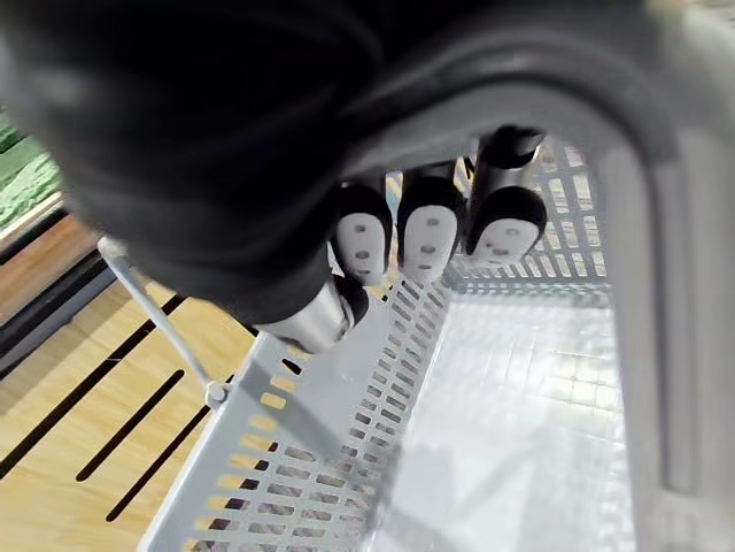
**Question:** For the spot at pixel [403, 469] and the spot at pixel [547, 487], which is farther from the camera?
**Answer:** Between the spot at pixel [547, 487] and the spot at pixel [403, 469], the one that lies farther from the camera is the spot at pixel [403, 469].

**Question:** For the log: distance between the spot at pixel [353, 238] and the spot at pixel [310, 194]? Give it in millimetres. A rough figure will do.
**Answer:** The real-world distance between the spot at pixel [353, 238] and the spot at pixel [310, 194] is approximately 36 millimetres.

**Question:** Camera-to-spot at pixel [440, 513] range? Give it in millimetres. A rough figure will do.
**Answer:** In camera coordinates, the spot at pixel [440, 513] has a depth of 272 millimetres.

